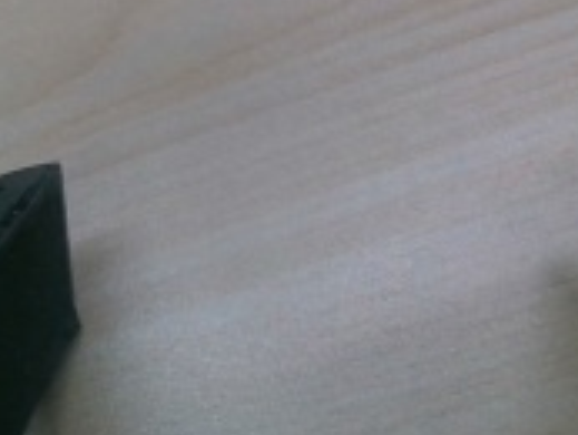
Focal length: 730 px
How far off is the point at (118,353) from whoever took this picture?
10.0 cm
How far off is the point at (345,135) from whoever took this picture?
11.6 cm
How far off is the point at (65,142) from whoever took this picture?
11.4 cm
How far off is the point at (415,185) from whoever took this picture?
11.3 cm
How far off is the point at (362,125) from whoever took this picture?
11.7 cm
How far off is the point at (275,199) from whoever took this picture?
11.1 cm
